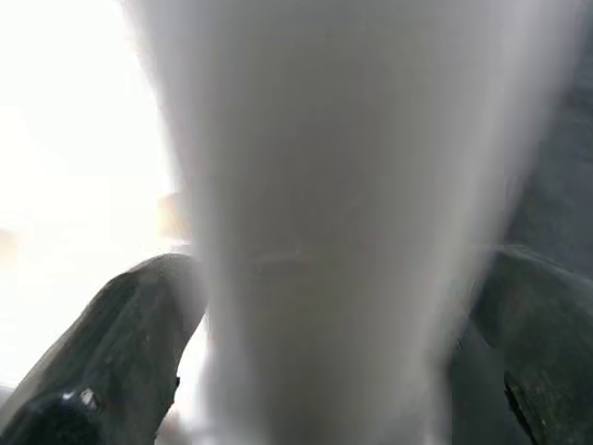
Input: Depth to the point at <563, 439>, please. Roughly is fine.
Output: Roughly 7 cm.
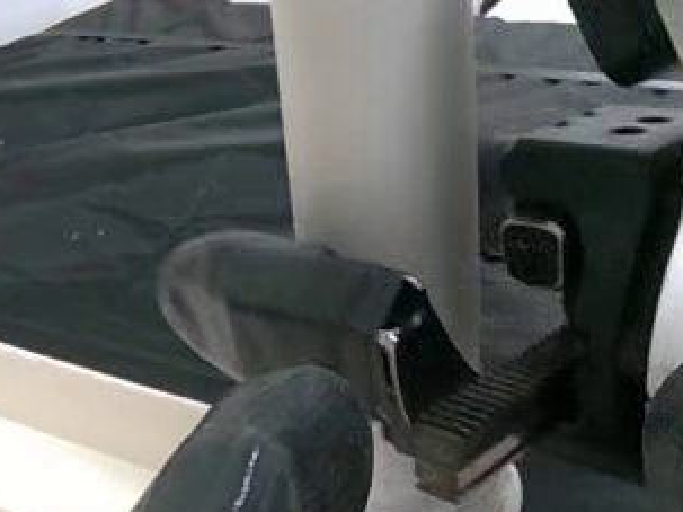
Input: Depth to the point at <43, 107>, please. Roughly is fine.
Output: Roughly 58 cm.
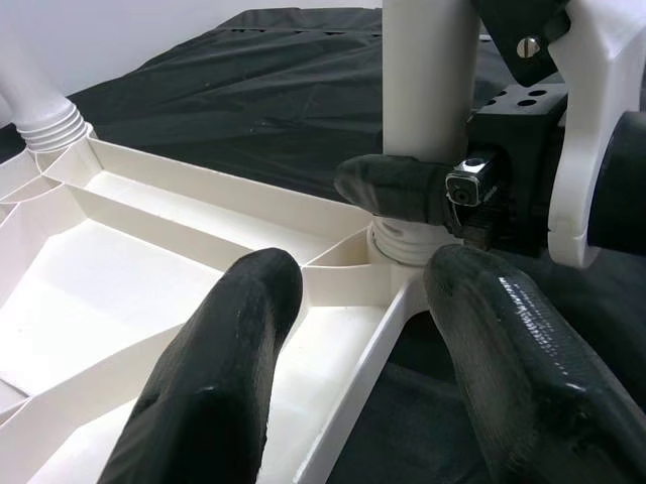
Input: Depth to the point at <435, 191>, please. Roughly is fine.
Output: Roughly 16 cm.
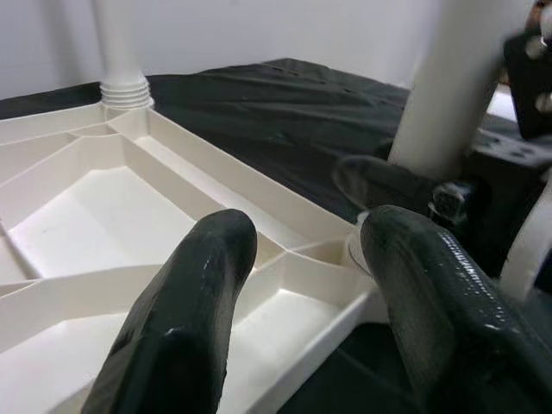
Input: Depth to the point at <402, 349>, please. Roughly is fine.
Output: Roughly 8 cm.
